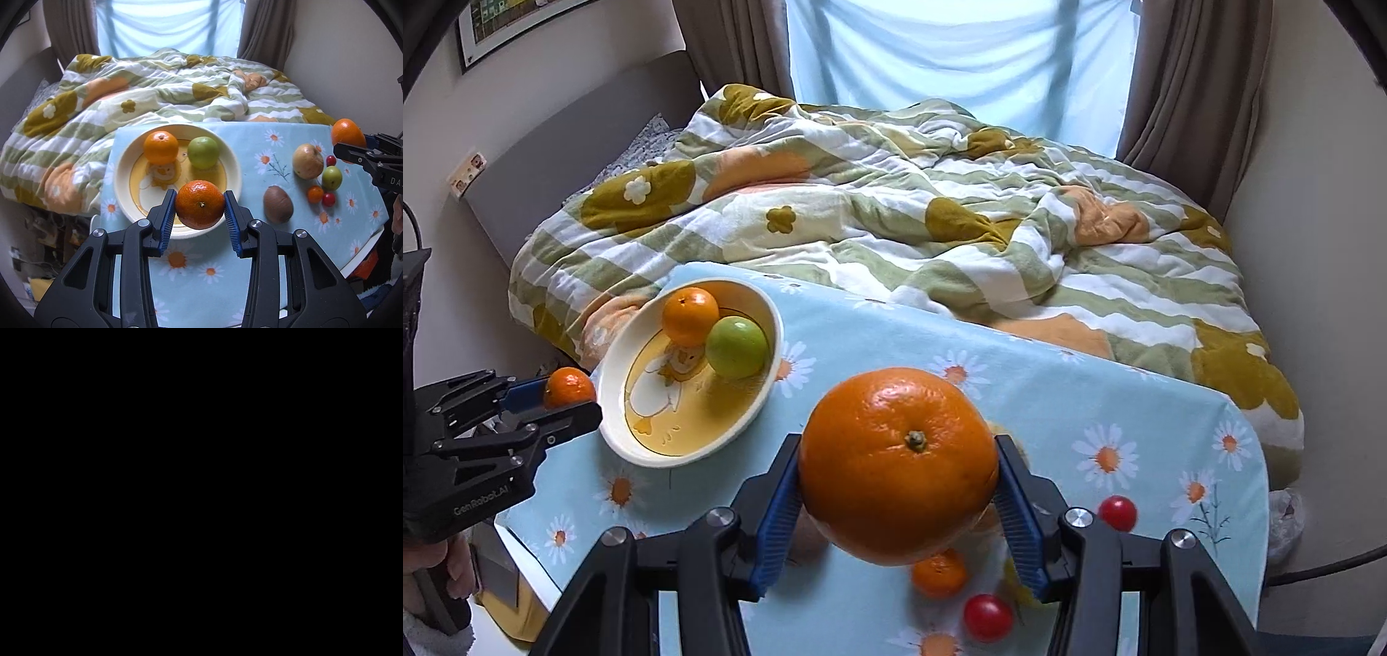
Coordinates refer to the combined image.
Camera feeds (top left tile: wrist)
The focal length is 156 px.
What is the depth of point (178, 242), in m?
0.196
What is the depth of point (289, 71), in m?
1.073
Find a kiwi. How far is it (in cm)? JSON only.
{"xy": [277, 208], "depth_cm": 20.2}
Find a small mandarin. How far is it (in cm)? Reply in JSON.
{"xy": [315, 194], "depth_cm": 22.3}
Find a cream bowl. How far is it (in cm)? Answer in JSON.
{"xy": [121, 174], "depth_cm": 22.2}
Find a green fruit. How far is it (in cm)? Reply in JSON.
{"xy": [203, 152], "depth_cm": 23.3}
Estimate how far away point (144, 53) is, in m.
1.130
